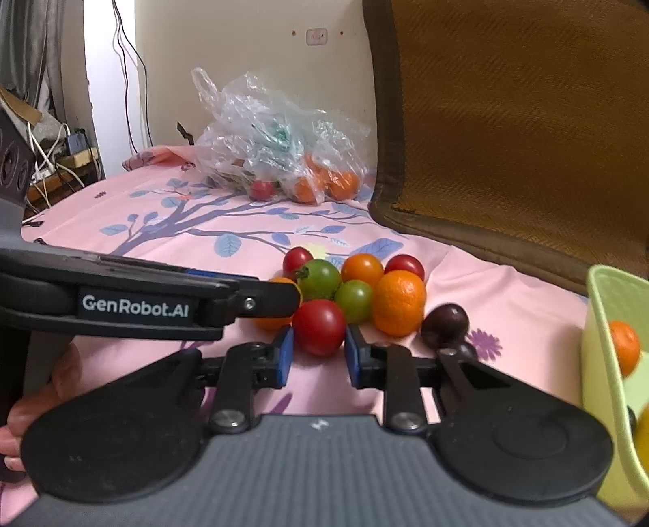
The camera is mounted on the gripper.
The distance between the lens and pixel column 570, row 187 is 22.7 cm.
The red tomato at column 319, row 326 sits 13.4 cm from the camera.
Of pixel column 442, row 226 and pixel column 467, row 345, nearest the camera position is pixel column 467, row 345.
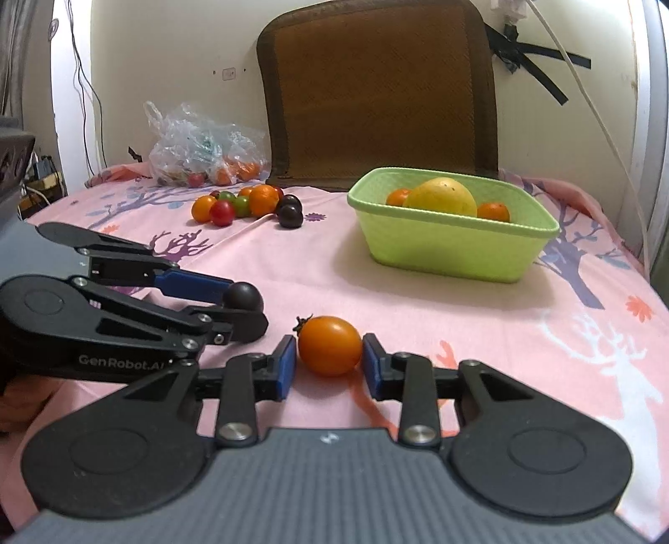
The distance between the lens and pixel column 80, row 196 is 58.4 cm.
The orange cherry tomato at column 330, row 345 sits 13.0 cm from the camera.
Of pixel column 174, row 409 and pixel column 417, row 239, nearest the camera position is pixel column 174, row 409.
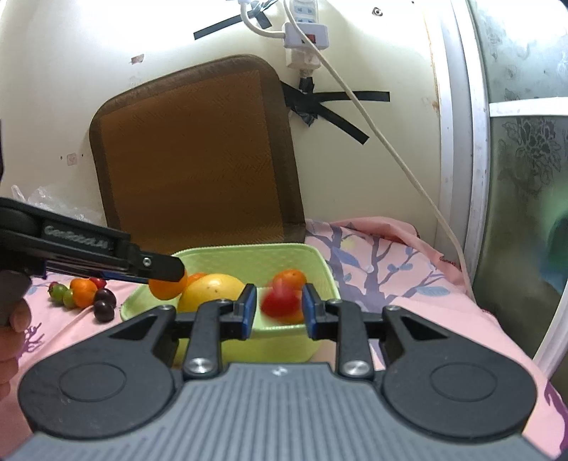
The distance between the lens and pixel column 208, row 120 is 40.5 cm.
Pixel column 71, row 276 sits 35.9 cm from the camera.
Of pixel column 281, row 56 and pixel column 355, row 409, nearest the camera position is pixel column 355, row 409.
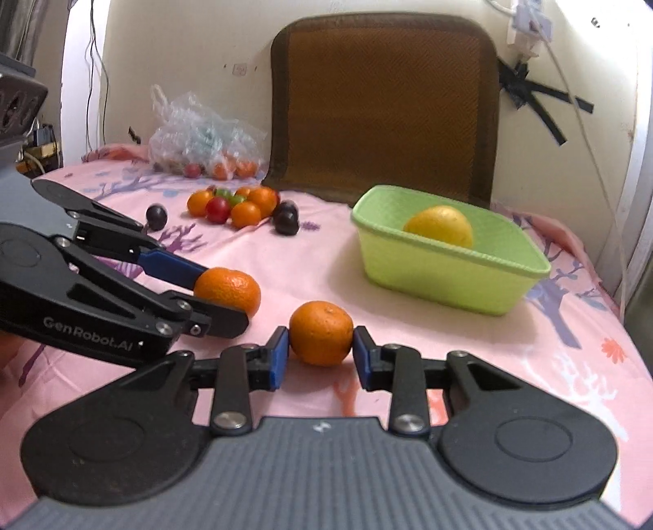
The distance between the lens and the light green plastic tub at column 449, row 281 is 21.5 cm.
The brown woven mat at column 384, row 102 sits 43.4 cm from the camera.
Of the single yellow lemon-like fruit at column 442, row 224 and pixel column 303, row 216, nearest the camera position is the single yellow lemon-like fruit at column 442, row 224.
